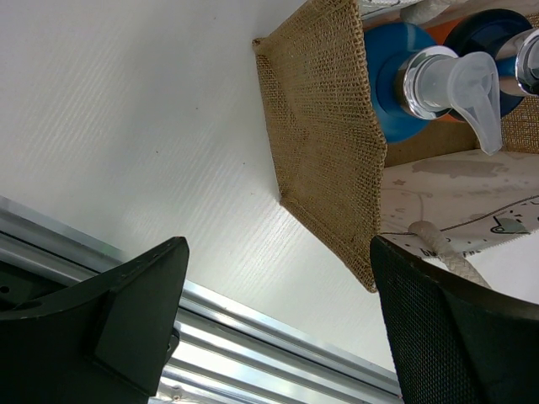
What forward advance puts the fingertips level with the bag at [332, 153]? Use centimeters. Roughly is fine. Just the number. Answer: 6
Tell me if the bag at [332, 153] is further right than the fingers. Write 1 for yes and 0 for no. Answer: 1
